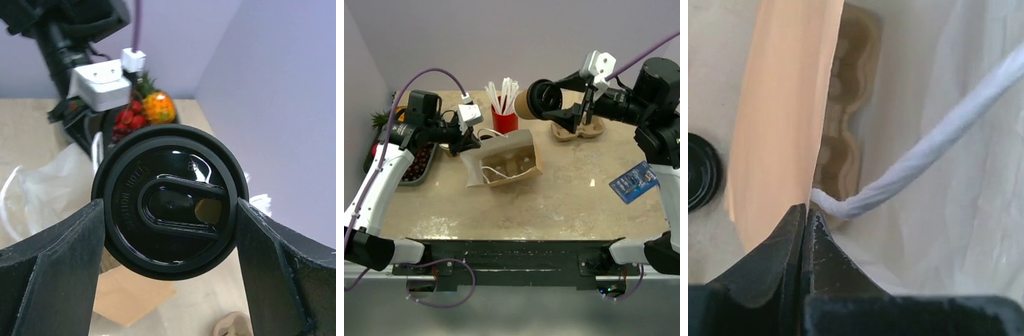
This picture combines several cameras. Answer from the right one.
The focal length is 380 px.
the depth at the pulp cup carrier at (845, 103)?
Around 10.0 in.

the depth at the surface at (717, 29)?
Around 17.8 in.

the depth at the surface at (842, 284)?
Around 3.0 in.

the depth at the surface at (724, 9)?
Around 18.0 in.

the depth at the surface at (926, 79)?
Around 8.9 in.

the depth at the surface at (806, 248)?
Around 3.9 in.

